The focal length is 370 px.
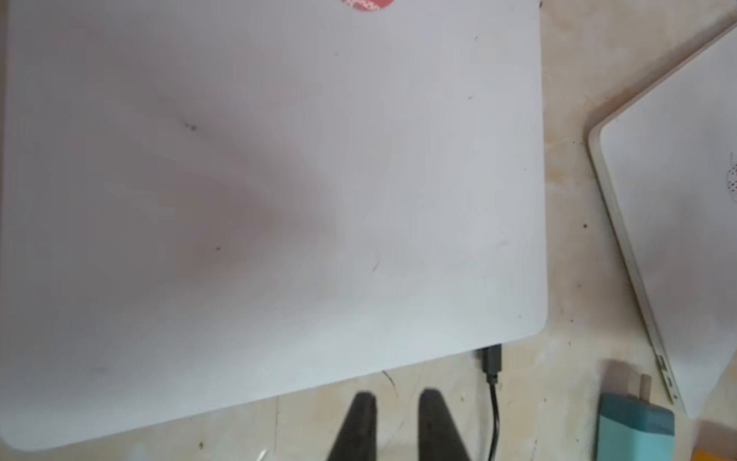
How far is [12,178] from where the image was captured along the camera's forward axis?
0.110 m

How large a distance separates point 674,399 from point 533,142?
21.3 cm

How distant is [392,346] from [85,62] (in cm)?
14.0

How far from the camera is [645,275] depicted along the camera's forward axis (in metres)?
0.237

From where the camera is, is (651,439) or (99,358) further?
(651,439)

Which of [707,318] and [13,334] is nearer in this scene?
[13,334]

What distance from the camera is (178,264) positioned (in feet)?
0.418

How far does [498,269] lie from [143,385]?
0.148m

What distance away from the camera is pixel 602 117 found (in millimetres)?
237

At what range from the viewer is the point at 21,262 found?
0.111 m

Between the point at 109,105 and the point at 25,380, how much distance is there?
7.6 centimetres

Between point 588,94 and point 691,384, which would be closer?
point 588,94

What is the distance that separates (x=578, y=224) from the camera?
0.747 feet

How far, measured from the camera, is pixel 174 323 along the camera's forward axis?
0.128 metres

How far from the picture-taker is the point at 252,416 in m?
0.151

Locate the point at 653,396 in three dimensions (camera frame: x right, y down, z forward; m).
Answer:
(0.203, 0.110, 0.262)

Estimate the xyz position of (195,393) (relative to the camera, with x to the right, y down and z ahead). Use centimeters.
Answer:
(-5.6, 4.9, 13.1)

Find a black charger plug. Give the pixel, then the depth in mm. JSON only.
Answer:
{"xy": [491, 362], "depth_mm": 186}
